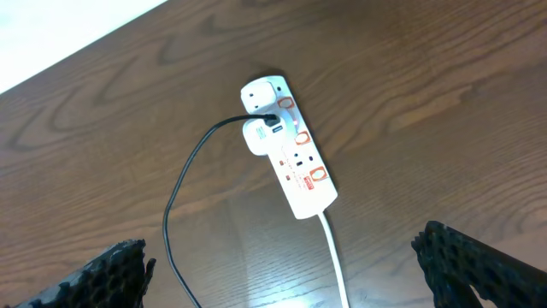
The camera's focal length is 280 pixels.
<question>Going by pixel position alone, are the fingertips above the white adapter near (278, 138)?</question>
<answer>no</answer>
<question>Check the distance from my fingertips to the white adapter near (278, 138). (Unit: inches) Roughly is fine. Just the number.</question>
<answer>11</answer>
